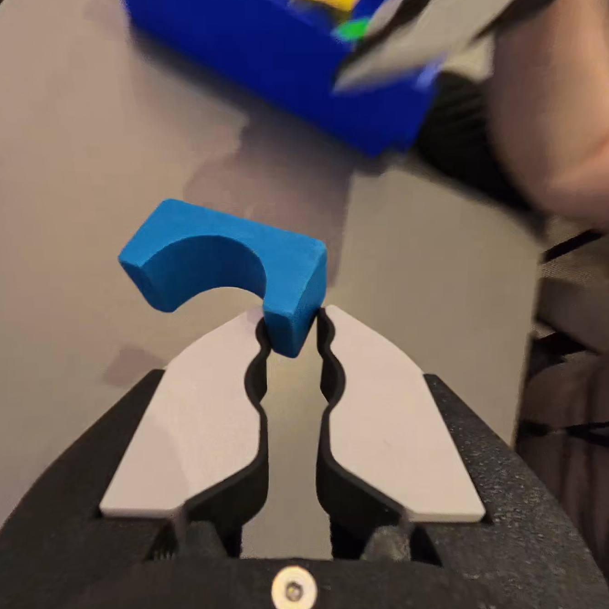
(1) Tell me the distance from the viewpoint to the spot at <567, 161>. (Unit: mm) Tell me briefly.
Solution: Somewhere near 386 mm.
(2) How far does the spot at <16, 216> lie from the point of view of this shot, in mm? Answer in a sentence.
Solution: I'd estimate 291 mm.
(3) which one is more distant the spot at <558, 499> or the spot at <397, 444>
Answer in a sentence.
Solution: The spot at <558, 499> is the more distant one.
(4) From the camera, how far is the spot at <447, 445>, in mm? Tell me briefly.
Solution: Roughly 74 mm.
